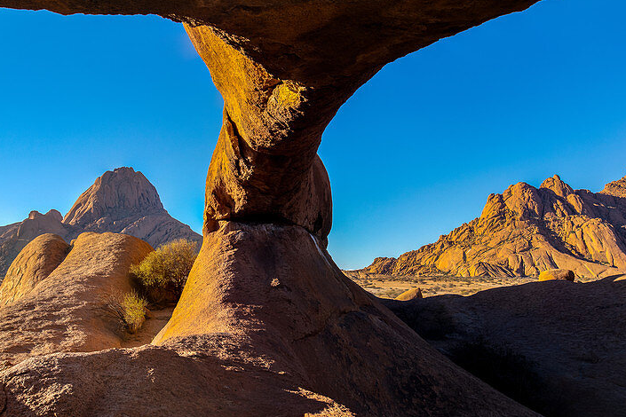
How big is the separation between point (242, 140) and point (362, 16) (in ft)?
13.6

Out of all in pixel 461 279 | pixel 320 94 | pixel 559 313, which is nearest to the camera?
pixel 320 94

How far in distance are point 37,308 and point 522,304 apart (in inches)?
526

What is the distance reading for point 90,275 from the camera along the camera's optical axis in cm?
1117

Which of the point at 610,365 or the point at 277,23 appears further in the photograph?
the point at 610,365

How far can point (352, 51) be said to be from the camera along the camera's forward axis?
391 cm

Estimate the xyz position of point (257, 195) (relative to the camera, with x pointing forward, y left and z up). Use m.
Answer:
(7.93, 1.21, 0.28)

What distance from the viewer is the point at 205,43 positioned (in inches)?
236

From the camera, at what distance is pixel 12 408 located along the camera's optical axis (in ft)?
7.56

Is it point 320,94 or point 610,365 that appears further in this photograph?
point 610,365

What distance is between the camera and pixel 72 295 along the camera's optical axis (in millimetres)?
9724

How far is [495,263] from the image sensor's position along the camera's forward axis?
5641 centimetres

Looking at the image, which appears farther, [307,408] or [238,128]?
[238,128]

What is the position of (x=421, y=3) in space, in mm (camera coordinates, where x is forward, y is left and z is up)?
(3000, -802, 1582)

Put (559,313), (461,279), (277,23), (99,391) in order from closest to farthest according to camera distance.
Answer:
(99,391) → (277,23) → (559,313) → (461,279)

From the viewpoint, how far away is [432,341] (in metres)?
11.4

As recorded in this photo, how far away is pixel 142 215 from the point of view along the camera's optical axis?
7357 cm

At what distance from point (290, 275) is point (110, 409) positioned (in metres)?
4.87

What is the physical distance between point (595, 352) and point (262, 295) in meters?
8.18

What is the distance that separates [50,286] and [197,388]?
951cm

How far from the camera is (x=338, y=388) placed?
17.7ft

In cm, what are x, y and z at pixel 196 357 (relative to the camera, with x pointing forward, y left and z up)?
(379, 119, -149)

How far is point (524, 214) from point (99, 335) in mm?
67190
